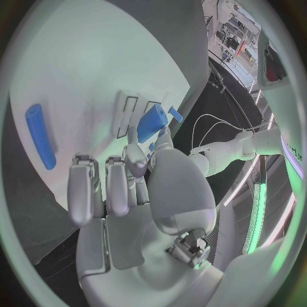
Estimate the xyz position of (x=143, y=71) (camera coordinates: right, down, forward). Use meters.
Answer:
(-0.009, -0.087, 0.093)

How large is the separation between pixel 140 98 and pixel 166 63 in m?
0.072

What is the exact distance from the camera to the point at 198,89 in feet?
1.284

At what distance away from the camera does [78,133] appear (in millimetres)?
75

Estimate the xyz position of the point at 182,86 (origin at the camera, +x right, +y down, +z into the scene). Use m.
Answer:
(0.093, -0.156, 0.209)

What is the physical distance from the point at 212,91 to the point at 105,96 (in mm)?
764

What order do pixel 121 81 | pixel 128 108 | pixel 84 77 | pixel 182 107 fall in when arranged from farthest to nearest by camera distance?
pixel 182 107 > pixel 128 108 > pixel 121 81 > pixel 84 77

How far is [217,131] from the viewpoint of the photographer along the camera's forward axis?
1.838 feet

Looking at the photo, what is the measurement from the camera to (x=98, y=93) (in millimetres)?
70

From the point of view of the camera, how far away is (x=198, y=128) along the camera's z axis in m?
0.619

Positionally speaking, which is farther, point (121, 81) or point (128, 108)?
point (128, 108)

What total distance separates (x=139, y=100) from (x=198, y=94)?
521 millimetres

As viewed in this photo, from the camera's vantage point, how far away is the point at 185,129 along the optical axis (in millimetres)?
687

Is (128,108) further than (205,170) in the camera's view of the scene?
No

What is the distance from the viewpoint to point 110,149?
0.478ft

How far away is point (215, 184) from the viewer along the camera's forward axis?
869mm

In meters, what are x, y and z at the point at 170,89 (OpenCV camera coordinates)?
(0.046, -0.117, 0.172)

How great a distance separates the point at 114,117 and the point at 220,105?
0.745 meters

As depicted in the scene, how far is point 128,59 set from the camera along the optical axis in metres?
0.069

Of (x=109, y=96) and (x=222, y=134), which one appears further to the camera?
(x=222, y=134)

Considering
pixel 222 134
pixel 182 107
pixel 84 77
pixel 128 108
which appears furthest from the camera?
pixel 222 134

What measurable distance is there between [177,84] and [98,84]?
18.5 centimetres

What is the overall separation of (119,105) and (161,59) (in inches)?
3.38
